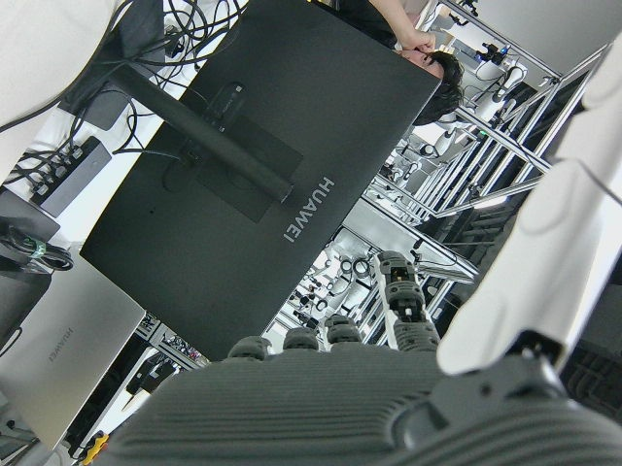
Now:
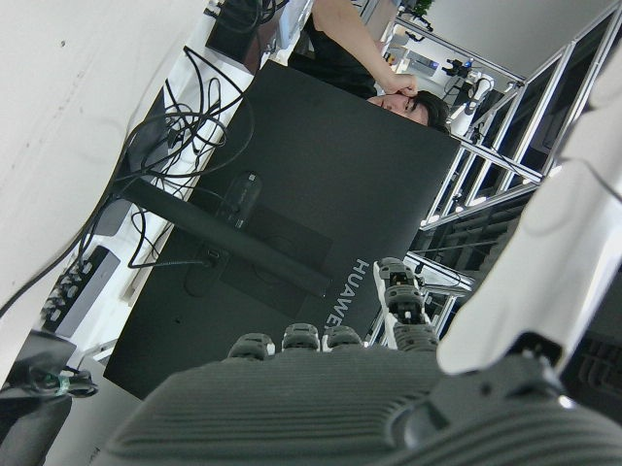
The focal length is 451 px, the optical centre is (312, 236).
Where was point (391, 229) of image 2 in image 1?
[360, 153]
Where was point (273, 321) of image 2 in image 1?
[238, 225]
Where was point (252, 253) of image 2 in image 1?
[223, 151]
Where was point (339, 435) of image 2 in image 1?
on the gripper
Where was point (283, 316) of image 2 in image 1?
[248, 220]
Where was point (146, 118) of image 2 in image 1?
[137, 2]
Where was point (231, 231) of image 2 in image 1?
[208, 130]
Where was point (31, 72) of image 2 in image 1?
out of view
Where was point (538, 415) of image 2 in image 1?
on the gripper
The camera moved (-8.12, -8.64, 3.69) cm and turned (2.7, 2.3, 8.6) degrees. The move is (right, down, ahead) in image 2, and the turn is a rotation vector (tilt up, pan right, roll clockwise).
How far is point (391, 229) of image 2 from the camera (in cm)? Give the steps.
Same point in image 1: (360, 153)
Lens distortion: small
Without the rotation = (360, 153) rotated by (-2.7, -2.3, -8.6) degrees = (330, 170)
Parallax in x = 330 − 391 = -61 px
Pixels from centre = 330 − 312 = 18 px
Depth = (focal length × move right − pixels from centre × move ahead) ÷ parallax = (451 × (-8.12) − 18 × 3.69) ÷ (-61) = (-3662.12 − 66.42) ÷ (-61) = -3728.54 ÷ (-61) = 61.1 cm
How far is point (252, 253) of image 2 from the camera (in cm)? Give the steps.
Same point in image 1: (223, 151)
Lens distortion: small
Without the rotation = (223, 151) rotated by (-2.7, -2.3, -8.6) degrees = (195, 188)
Parallax in y = 188 − 253 = -65 px
Pixels from centre = 188 − 236 = -48 px
Depth = (focal length × move down − pixels from centre × move ahead) ÷ parallax = (451 × (-8.64) − (-48) × 3.69) ÷ (-65) = (-3896.64 − (-177.12)) ÷ (-65) = -3719.52 ÷ (-65) = 57.2 cm
